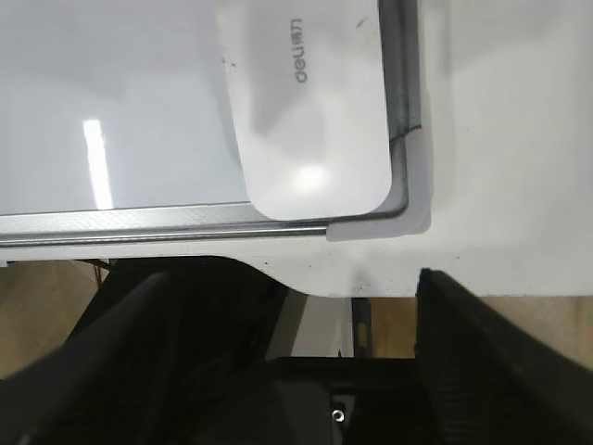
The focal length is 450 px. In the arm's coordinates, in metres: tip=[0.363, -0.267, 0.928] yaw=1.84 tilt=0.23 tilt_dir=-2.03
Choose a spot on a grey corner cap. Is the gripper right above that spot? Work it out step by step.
Grey corner cap: pixel (412, 205)
Where the gripper would land: (322, 215)
Gap right in the image ≈ 0.040 m
Gap up in the image ≈ 0.000 m
Image right, in the arm's axes = (cos(yaw), sin(yaw)) = (cos(1.84), sin(1.84)) = (-0.266, 0.964)
Image up, in the arm's axes = (-sin(yaw), cos(yaw)) = (-0.964, -0.266)
Move = gap right * image right + gap up * image up = 0.040 * (-0.266, 0.964) + 0.000 * (-0.964, -0.266) = (-0.011, 0.039) m
Goal = tip + move = (0.363, -0.267) + (-0.011, 0.039) = (0.352, -0.228) m
Length of the move = sqrt((-0.011)^2 + 0.039^2) = 0.041 m
Lined up (within 0.02 m)? 0.041 >= 0.02, so no
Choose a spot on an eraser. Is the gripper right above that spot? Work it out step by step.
Eraser: pixel (310, 103)
Where the gripper would land: (322, 215)
Gap right in the image ≈ -0.005 m
Gap up in the image ≈ 0.047 m
Image right, in the arm's axes = (cos(yaw), sin(yaw)) = (cos(1.84), sin(1.84)) = (-0.266, 0.964)
Image up, in the arm's axes = (-sin(yaw), cos(yaw)) = (-0.964, -0.266)
Move = gap right * image right + gap up * image up = -0.005 * (-0.266, 0.964) + 0.047 * (-0.964, -0.266) = (-0.044, -0.017) m
Goal = tip + move = (0.363, -0.267) + (-0.044, -0.017) = (0.319, -0.284) m
Length of the move = sqrt((-0.044)^2 + (-0.017)^2) = 0.047 m
Lined up (within 0.02 m)? 0.047 >= 0.02, so no
